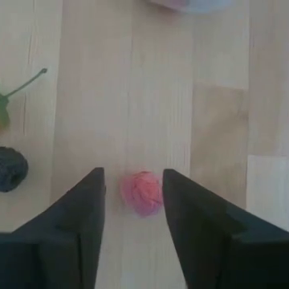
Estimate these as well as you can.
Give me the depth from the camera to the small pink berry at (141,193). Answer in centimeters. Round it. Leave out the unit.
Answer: 16
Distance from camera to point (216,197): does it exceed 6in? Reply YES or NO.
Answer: NO
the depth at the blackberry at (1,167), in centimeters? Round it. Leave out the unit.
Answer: 13
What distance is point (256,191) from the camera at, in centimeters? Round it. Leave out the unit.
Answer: 21
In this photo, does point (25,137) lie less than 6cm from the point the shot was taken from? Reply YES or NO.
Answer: NO
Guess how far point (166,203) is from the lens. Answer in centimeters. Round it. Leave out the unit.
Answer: 10
